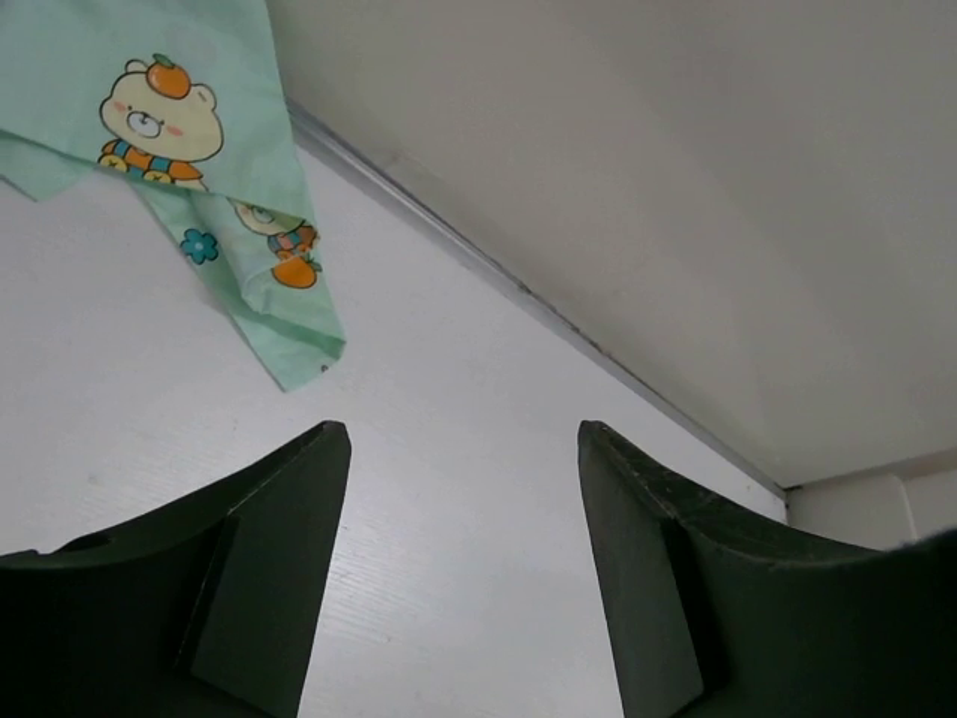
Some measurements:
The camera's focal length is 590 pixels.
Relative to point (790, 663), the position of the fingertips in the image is higher.
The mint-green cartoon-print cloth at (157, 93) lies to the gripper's left.
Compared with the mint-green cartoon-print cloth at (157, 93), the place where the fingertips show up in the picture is lower.
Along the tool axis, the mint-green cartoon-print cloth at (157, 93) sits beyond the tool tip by 306 millimeters.
